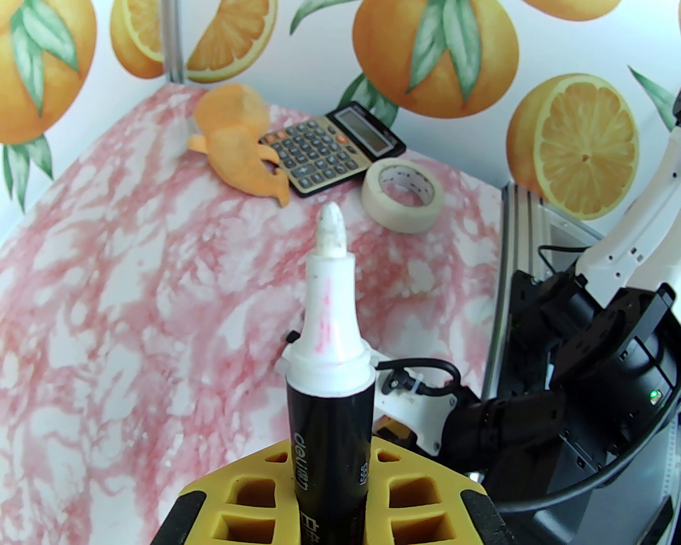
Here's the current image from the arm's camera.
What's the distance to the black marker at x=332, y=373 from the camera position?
Around 5.2 centimetres
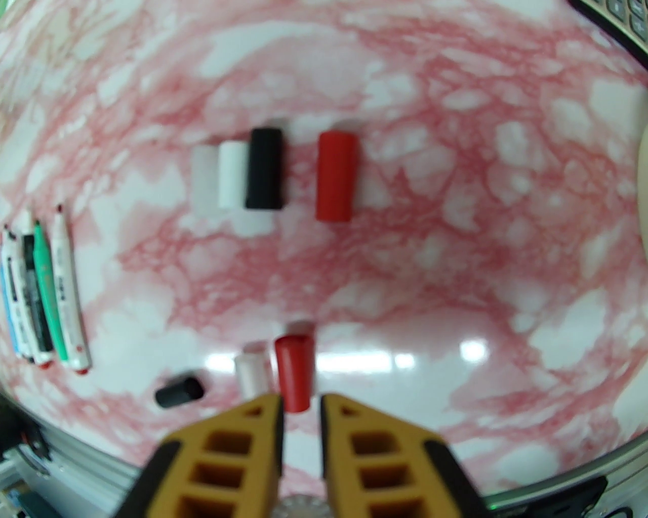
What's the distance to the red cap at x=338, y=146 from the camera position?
Around 13.5 centimetres
